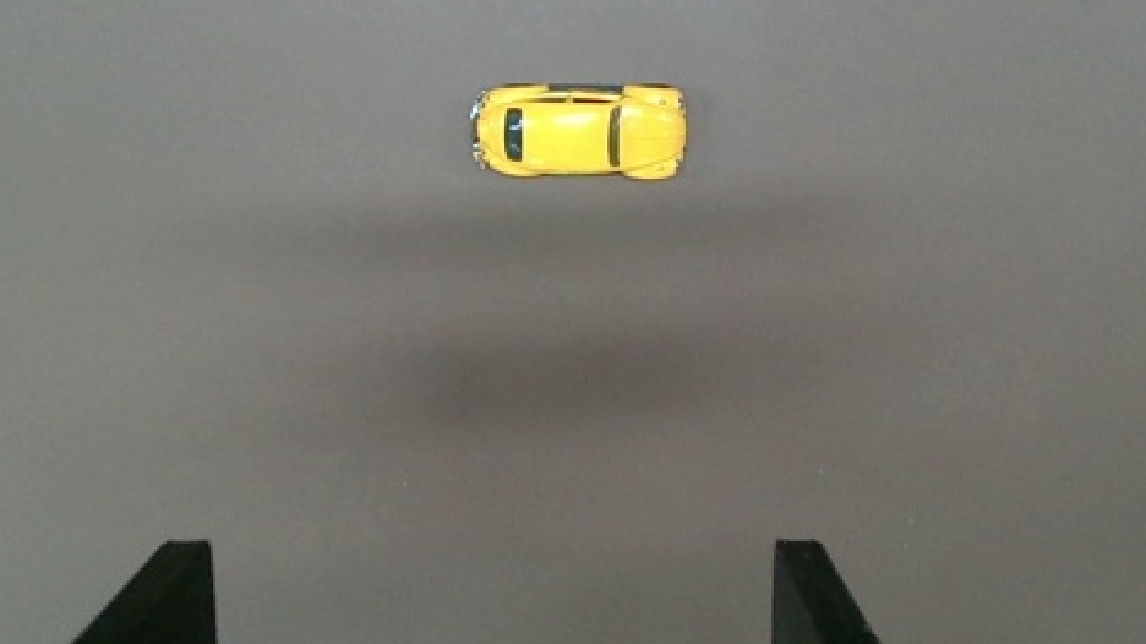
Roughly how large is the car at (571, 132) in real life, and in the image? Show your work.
Real size ≈ 10.9 cm
Endpoints: (471, 132), (686, 132)
Apparent size = 686 − 471 = 215 px
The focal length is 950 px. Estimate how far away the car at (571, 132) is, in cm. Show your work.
Distance from the camera = focal length × real size ÷ apparent size = 950 × 10.9 ÷ 215 = 48.2 cm
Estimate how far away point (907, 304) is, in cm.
51.6
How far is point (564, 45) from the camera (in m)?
0.494
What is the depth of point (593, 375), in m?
0.527
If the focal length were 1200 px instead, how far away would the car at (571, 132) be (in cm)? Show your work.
Distance from the camera = focal length × real size ÷ apparent size = 1200 × 10.9 ÷ 215 = 60.8 cm
